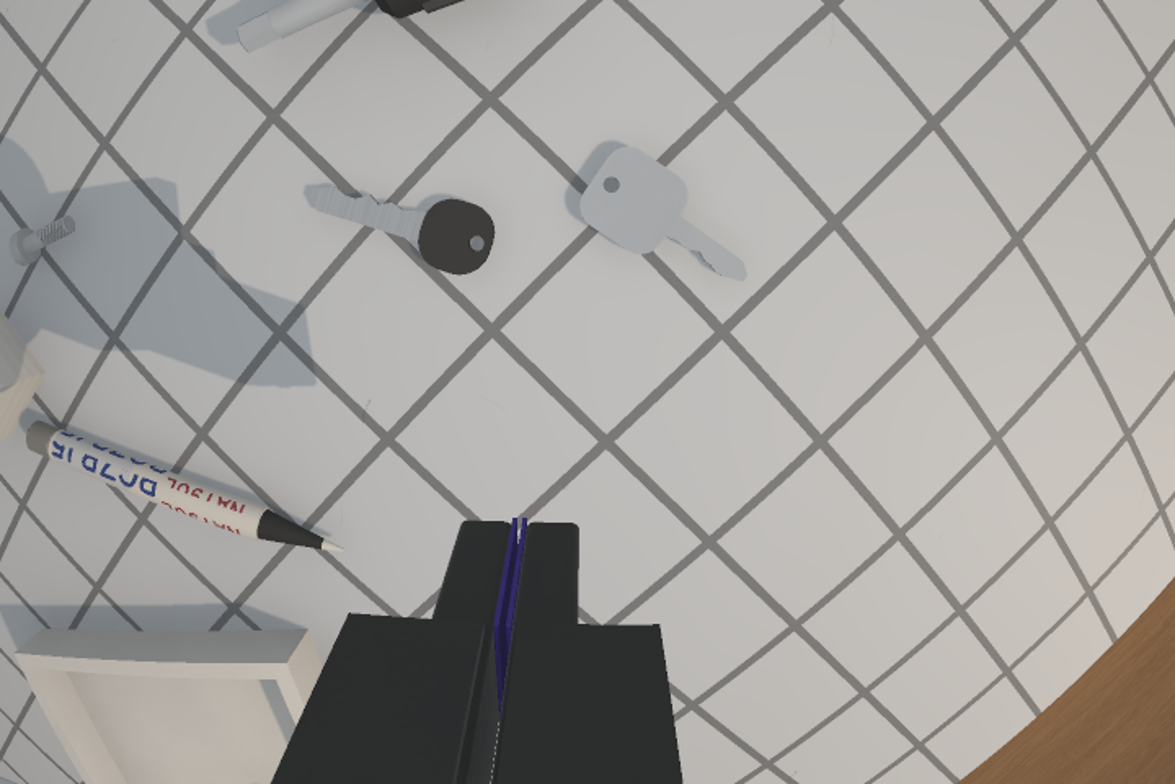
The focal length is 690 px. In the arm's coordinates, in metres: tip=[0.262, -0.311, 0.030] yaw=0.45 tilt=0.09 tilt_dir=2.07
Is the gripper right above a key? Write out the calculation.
Key: at (428, 229)
Going straight down, the gripper lands at: (541, 455)
Gap right in the image ~ -0.029 m
Gap up in the image ~ 0.060 m
Image right, in the arm's axes = (cos(yaw), sin(yaw)) = (cos(0.45), sin(0.45)) = (0.900, 0.435)
Image up, in the arm's axes = (-sin(yaw), cos(yaw)) = (-0.435, 0.900)
Move = gap right * image right + gap up * image up = -0.029 * (0.900, 0.435) + 0.060 * (-0.435, 0.900) = (-0.052, 0.041) m
Target = tip + move = (0.262, -0.311) + (-0.052, 0.041) = (0.210, -0.270) m
Distance to move = sqrt((-0.052)**2 + 0.041**2) = 0.066 m
Lined up (within 0.02 m)? 0.066 >= 0.02, so no
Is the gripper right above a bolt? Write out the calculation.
Bolt: at (33, 242)
Going straight down, the gripper lands at: (541, 455)
Gap right in the image ~ -0.157 m
Gap up in the image ~ 0.066 m
Image right, in the arm's axes = (cos(yaw), sin(yaw)) = (cos(0.45), sin(0.45)) = (0.900, 0.435)
Image up, in the arm's axes = (-sin(yaw), cos(yaw)) = (-0.435, 0.900)
Move = gap right * image right + gap up * image up = -0.157 * (0.900, 0.435) + 0.066 * (-0.435, 0.900) = (-0.170, -0.009) m
Target = tip + move = (0.262, -0.311) + (-0.170, -0.009) = (0.092, -0.320) m
Distance to move = sqrt((-0.170)**2 + (-0.009)**2) = 0.170 m
Lined up (within 0.02 m)? 0.170 >= 0.02, so no
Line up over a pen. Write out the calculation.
Pen: at (170, 489)
Going straight down, the gripper lands at: (541, 455)
Gap right in the image ~ -0.110 m
Gap up in the image ~ -0.010 m
Image right, in the arm's axes = (cos(yaw), sin(yaw)) = (cos(0.45), sin(0.45)) = (0.900, 0.435)
Image up, in the arm's axes = (-sin(yaw), cos(yaw)) = (-0.435, 0.900)
Move = gap right * image right + gap up * image up = -0.110 * (0.900, 0.435) + (-0.010) * (-0.435, 0.900) = (-0.095, -0.057) m
Target = tip + move = (0.262, -0.311) + (-0.095, -0.057) = (0.167, -0.368) m
Distance to move = sqrt((-0.095)**2 + (-0.057)**2) = 0.111 m
Lined up before the move (within 0.02 m)? 0.111 >= 0.02, so no
